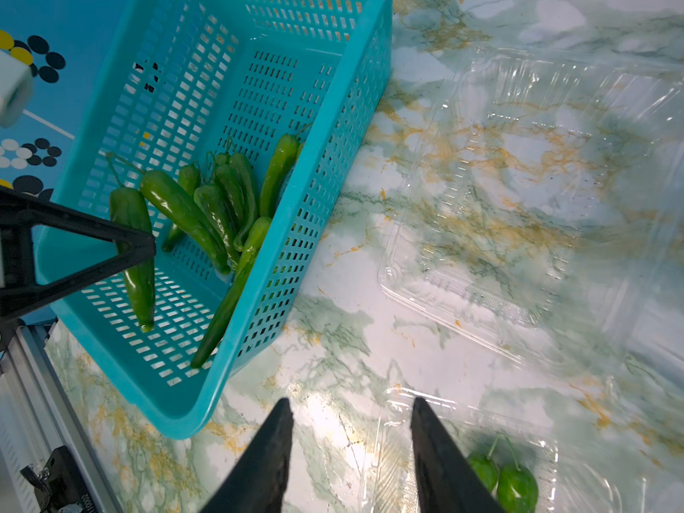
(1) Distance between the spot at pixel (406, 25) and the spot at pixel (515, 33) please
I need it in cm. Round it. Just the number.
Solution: 10
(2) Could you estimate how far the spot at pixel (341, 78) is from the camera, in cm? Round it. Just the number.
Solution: 17
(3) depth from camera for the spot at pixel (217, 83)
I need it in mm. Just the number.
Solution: 346
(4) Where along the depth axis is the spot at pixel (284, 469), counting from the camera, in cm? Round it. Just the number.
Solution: 9
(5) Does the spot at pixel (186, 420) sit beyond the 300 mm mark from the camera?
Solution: no
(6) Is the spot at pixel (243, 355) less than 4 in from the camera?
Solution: no
